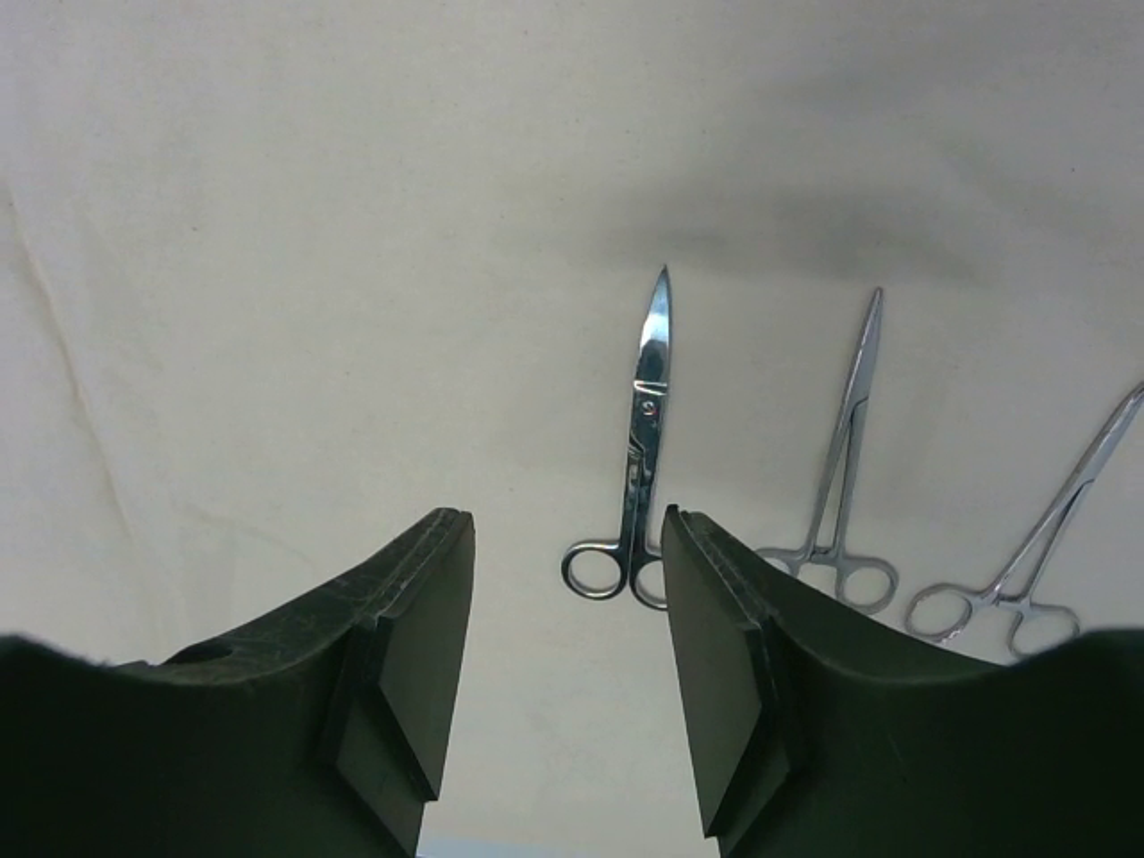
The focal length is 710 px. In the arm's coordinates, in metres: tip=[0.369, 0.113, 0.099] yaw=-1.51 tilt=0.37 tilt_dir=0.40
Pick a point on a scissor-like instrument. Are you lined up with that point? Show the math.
Scissor-like instrument: pixel (832, 555)
Where the gripper would land: (594, 343)
Offset right in the picture ≈ 0.089 m
Offset up in the picture ≈ -0.079 m
Picture right, in the arm's axes = (cos(yaw), sin(yaw)) = (cos(-1.51), sin(-1.51)) = (0.061, -0.998)
Picture up, in the arm's axes = (-sin(yaw), cos(yaw)) = (0.998, 0.061)
Move = offset right × picture right + offset up × picture up = 0.089 × (0.061, -0.998) + (-0.079) × (0.998, 0.061) = (-0.073, -0.094) m
Goal = tip + move = (0.369, 0.113) + (-0.073, -0.094) = (0.296, 0.019) m
Distance to move = √((-0.073)² + (-0.094)²) = 0.119 m
Lined up (within 0.02 m)? 0.119 ≥ 0.02, so no
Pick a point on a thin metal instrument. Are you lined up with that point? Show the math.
Thin metal instrument: pixel (630, 553)
Where the gripper would land: (594, 343)
Offset right in the picture ≈ 0.016 m
Offset up in the picture ≈ -0.085 m
Picture right, in the arm's axes = (cos(yaw), sin(yaw)) = (cos(-1.51), sin(-1.51)) = (0.061, -0.998)
Picture up, in the arm's axes = (-sin(yaw), cos(yaw)) = (0.998, 0.061)
Move = offset right × picture right + offset up × picture up = 0.016 × (0.061, -0.998) + (-0.085) × (0.998, 0.061) = (-0.084, -0.021) m
Goal = tip + move = (0.369, 0.113) + (-0.084, -0.021) = (0.285, 0.092) m
Distance to move = √((-0.084)² + (-0.021)²) = 0.087 m
Lined up (within 0.02 m)? 0.087 ≥ 0.02, so no
